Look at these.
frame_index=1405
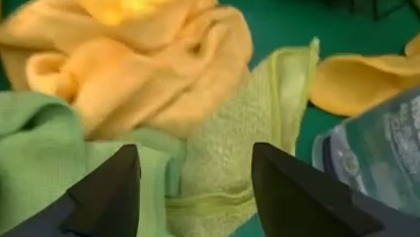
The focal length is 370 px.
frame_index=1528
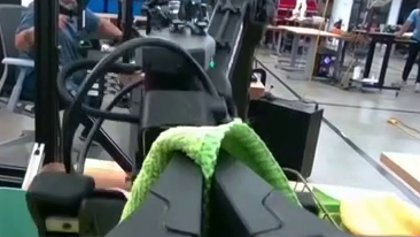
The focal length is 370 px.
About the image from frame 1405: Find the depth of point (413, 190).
About 23.4 cm.

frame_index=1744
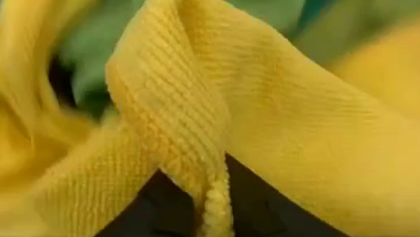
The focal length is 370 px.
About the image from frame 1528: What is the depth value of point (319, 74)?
Its depth is about 607.7 cm.

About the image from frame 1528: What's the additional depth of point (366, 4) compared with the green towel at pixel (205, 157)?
By about 561.3 cm.

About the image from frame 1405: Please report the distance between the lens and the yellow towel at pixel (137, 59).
Close to 22.7 cm.

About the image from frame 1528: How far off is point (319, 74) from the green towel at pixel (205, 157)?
It comes to 625.8 cm.

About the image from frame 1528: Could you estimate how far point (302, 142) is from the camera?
Roughly 280.5 cm.

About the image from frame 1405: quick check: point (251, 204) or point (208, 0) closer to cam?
The closer one is point (251, 204).

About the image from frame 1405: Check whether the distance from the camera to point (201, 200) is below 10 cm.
no

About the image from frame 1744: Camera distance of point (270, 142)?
Somewhere near 12.8 cm.

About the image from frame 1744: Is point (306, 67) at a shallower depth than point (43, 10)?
yes

